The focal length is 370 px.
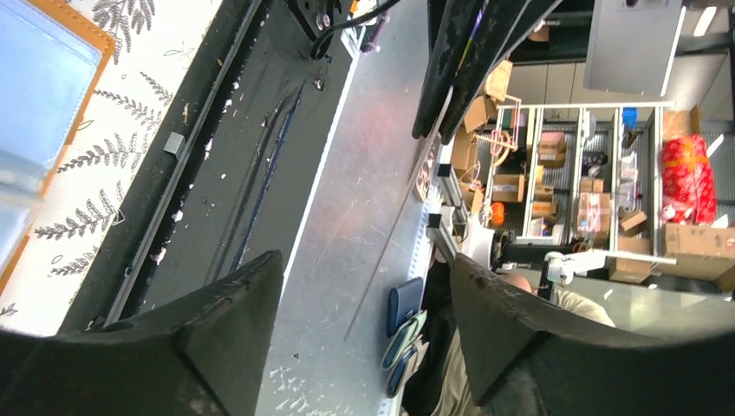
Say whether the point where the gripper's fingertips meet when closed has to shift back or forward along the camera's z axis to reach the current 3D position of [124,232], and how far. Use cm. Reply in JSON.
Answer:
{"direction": "forward", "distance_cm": 5.3}

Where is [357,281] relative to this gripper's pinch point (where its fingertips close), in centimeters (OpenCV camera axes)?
(-1.2, 6.8, 31.6)

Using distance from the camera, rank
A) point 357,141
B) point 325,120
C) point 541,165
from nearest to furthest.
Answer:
point 325,120 < point 357,141 < point 541,165

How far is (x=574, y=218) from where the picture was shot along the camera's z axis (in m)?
3.513

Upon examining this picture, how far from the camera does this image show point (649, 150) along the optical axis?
3.525 metres

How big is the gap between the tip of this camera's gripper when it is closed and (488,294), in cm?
5.9

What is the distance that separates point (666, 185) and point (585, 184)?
0.644 metres

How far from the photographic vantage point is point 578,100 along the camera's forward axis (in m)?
4.124

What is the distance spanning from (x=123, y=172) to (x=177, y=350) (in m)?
0.167

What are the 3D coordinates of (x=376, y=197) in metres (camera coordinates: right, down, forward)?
(0.010, -0.020, 0.492)

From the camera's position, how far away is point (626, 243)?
3.328m

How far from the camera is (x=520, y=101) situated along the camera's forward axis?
14.351ft

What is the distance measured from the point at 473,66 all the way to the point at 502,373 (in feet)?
0.252

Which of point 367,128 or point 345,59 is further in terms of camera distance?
point 367,128

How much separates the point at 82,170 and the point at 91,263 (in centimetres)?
4.8

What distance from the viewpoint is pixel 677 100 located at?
3.672 meters

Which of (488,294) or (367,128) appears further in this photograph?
(367,128)

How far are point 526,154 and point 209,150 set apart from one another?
167.10 inches

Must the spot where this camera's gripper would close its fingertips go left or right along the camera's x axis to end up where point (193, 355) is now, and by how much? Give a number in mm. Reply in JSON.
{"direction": "left", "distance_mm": 34}

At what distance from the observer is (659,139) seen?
3.424 meters

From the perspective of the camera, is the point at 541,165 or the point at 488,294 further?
the point at 541,165

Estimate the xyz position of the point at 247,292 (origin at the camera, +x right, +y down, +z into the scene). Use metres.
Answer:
(-0.035, 0.023, 0.107)

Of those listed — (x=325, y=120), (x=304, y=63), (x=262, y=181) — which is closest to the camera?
(x=262, y=181)

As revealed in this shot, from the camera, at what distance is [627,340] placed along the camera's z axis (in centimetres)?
6.3

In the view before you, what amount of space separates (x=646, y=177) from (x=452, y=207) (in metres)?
3.568

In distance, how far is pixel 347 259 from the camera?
43.4 cm

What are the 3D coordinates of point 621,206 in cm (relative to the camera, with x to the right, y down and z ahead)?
(234.5, -4.9, 344.0)
